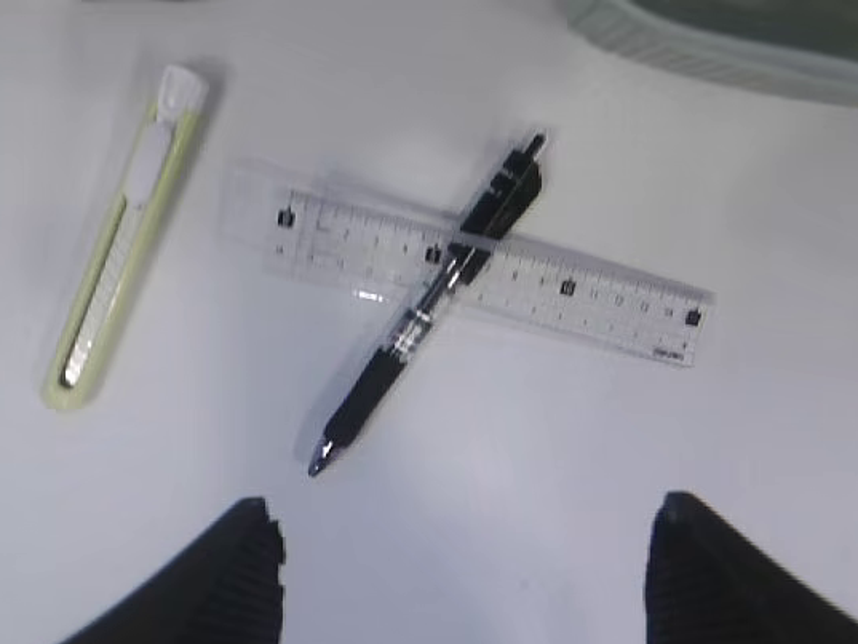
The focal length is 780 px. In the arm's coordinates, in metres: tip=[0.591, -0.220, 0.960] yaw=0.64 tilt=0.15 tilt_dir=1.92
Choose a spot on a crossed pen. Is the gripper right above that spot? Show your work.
Crossed pen: at (421, 312)
Going straight down, the gripper lands at: (431, 299)
Gap right in the picture ≈ -0.004 m
Gap up in the picture ≈ -0.004 m
Picture right, in the arm's axes = (cos(yaw), sin(yaw)) = (cos(0.64), sin(0.64)) = (0.802, 0.597)
Picture up, in the arm's axes = (-sin(yaw), cos(yaw)) = (-0.597, 0.802)
Move = gap right * picture right + gap up * picture up = -0.004 * (0.802, 0.597) + (-0.004) * (-0.597, 0.802) = (-0.001, -0.006) m
Target = tip + move = (0.591, -0.220) + (-0.001, -0.006) = (0.590, -0.226) m
Length of the move = sqrt((-0.001)^2 + (-0.006)^2) = 0.006 m
Lined up (within 0.02 m)? 0.006 < 0.02, so yes
